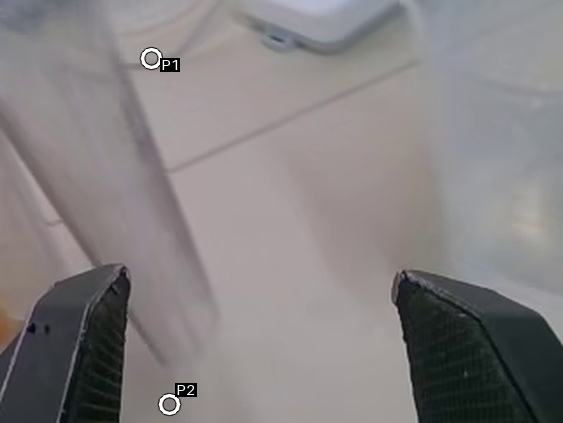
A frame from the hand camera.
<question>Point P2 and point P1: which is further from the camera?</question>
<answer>point P1</answer>
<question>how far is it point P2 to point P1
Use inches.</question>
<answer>9.7</answer>
